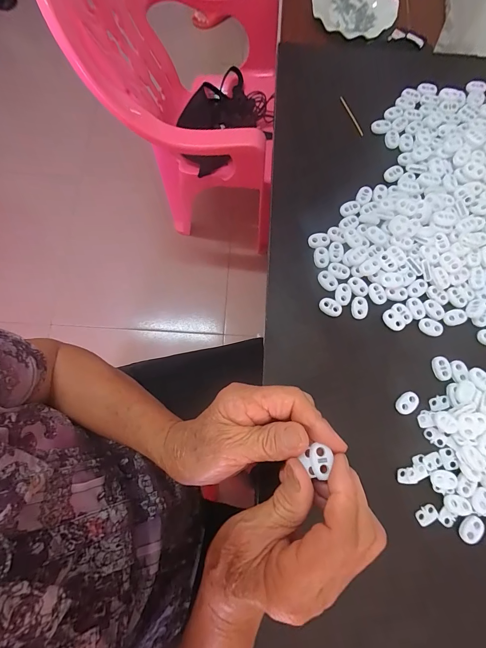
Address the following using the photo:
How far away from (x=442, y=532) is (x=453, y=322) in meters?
0.188

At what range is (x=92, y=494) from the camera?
259 mm

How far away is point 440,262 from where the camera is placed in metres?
0.306

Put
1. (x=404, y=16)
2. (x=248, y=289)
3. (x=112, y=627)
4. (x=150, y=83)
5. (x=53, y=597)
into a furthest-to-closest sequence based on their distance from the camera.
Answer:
(x=248, y=289)
(x=150, y=83)
(x=404, y=16)
(x=112, y=627)
(x=53, y=597)

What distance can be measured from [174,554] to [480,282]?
422mm

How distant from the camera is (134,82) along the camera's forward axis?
78.5 cm

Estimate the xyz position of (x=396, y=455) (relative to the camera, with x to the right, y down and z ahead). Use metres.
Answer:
(0.138, 0.118, 0.276)

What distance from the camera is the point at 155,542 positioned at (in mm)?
289

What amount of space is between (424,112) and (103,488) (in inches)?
20.63

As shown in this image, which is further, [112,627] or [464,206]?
[464,206]

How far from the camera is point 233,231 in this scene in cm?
122.5

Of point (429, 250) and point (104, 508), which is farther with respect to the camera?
point (429, 250)

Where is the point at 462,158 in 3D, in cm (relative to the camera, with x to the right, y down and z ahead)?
(23.5, -17.7, 32.8)

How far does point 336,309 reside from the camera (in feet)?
0.994

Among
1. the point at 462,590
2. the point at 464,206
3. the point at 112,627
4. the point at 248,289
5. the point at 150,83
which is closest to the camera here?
the point at 112,627

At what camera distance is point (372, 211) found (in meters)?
0.326

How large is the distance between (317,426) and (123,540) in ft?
0.661

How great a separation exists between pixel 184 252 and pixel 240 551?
1303mm

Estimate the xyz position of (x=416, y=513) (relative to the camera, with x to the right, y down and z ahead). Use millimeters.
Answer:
(151, 164, 267)

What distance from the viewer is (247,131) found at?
0.672 metres

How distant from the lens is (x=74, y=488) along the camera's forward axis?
0.818 feet

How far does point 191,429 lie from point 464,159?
0.387 m

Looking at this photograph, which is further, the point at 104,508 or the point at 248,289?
the point at 248,289
